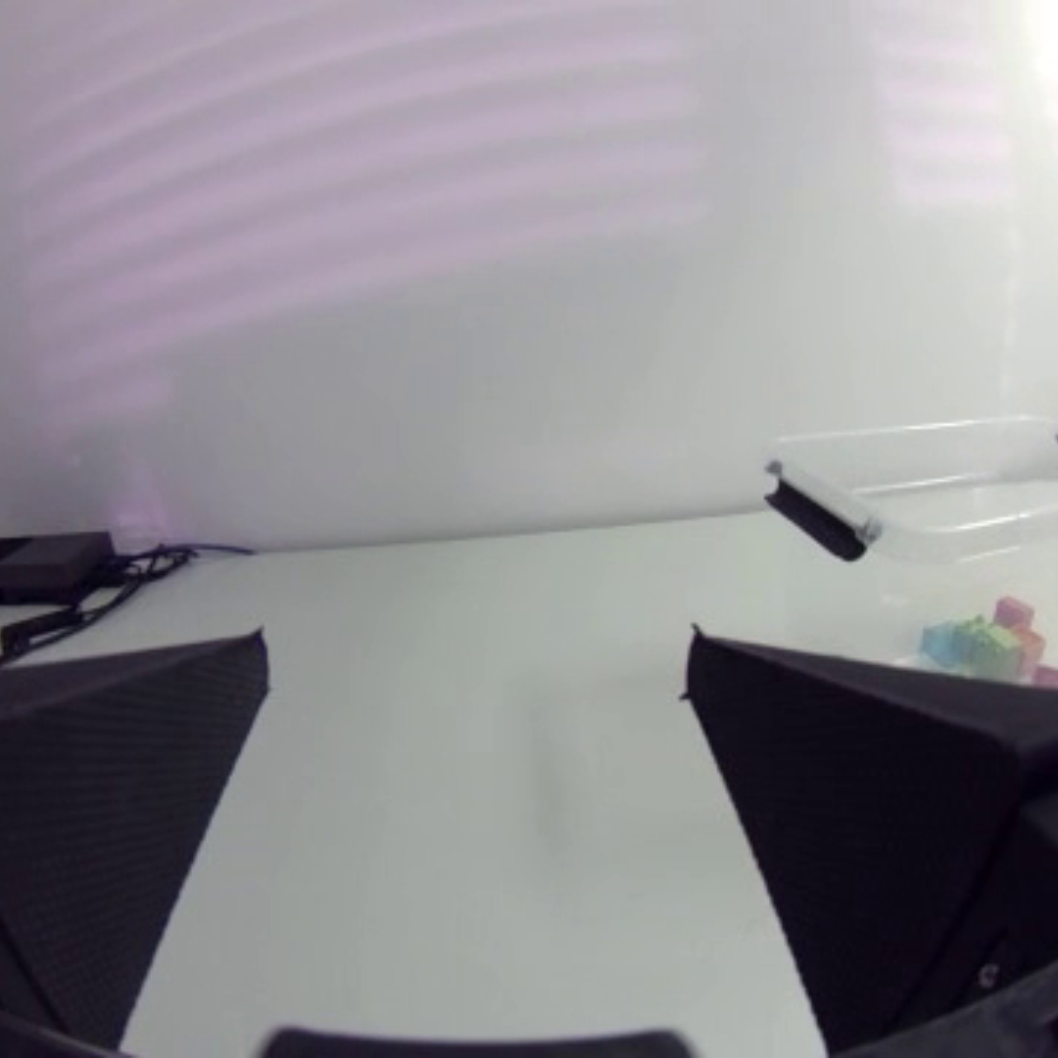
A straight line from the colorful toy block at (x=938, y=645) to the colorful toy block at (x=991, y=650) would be 3.6 centimetres long.
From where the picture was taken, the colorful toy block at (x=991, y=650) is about 28.1 centimetres away.
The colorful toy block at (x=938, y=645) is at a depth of 29.5 centimetres.
